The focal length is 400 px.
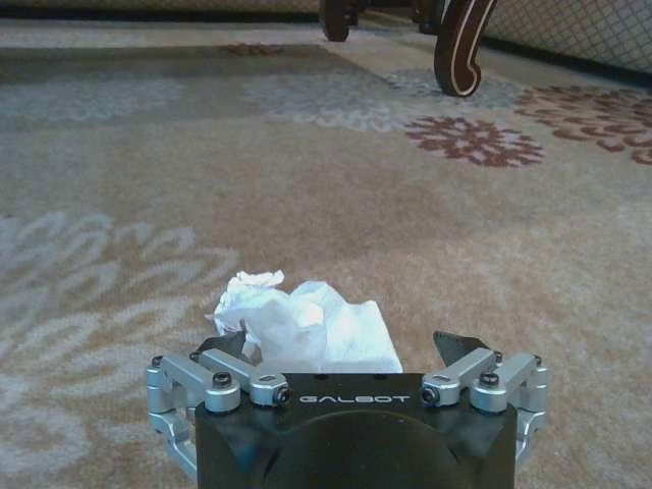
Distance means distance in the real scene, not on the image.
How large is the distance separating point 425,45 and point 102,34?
1086mm

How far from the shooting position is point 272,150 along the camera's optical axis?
0.555 meters

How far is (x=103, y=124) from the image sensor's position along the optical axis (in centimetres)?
60.6

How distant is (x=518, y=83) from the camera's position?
982 mm

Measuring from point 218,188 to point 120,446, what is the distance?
11.71 inches

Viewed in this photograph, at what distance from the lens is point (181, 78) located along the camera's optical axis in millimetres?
849

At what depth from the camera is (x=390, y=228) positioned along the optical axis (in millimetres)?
403

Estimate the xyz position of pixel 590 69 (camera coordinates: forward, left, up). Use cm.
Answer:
(113.1, -77.0, 50.7)

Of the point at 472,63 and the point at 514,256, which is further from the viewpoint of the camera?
the point at 472,63

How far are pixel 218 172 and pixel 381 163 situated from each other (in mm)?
212

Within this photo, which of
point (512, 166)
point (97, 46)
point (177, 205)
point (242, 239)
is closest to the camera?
point (242, 239)

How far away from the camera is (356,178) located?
0.493 metres

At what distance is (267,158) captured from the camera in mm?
531

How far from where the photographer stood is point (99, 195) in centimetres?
42.9

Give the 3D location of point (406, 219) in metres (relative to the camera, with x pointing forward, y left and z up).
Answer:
(0.418, -0.090, 0.029)

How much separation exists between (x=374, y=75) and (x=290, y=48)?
15.70 inches

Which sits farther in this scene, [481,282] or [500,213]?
[500,213]

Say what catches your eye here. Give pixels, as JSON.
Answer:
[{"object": "paper", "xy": [306, 325]}]
